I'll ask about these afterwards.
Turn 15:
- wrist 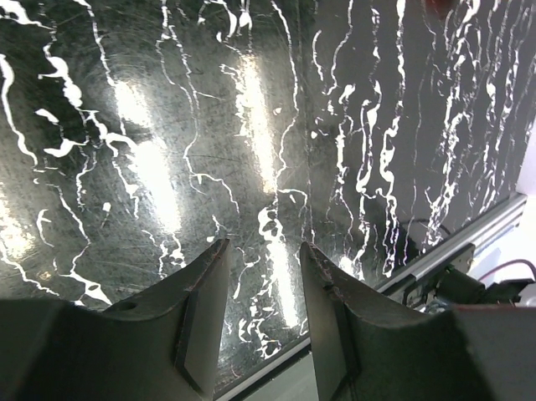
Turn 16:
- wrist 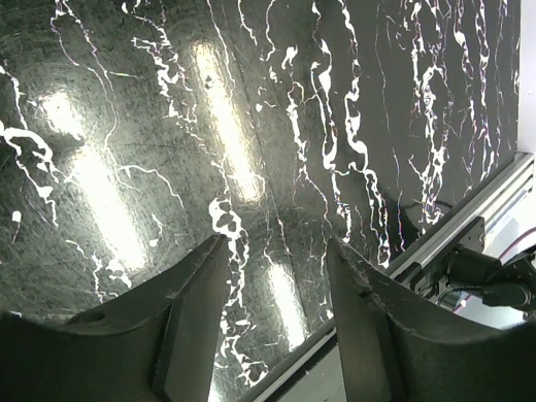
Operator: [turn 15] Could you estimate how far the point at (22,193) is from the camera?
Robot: 0.199 m.
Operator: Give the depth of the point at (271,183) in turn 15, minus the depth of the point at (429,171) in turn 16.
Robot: -0.217 m.
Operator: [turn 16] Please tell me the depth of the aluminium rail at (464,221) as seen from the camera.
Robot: 0.612 m.
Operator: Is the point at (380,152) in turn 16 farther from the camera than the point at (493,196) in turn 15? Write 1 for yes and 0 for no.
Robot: 0
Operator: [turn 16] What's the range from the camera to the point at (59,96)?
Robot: 0.243 m.
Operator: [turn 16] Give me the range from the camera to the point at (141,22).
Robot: 0.261 m.
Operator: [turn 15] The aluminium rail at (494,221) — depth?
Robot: 0.645 m.
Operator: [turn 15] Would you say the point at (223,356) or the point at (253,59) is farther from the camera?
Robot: The point at (223,356).
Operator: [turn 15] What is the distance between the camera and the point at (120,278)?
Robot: 0.254 m.
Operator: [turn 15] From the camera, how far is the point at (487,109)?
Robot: 0.474 m.
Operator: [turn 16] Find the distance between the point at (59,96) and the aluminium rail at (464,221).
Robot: 0.575 m.
